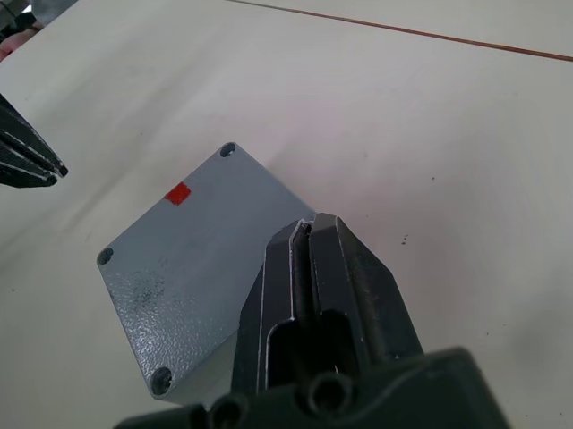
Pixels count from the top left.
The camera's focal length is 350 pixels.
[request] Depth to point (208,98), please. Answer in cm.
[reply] 25.0 cm
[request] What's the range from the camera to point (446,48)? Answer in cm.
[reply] 22.5 cm
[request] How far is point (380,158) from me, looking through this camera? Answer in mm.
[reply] 185 mm
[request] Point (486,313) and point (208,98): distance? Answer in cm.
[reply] 21.5 cm
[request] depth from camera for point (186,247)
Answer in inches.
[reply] 4.8 in
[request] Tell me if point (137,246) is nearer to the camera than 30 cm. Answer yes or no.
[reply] yes
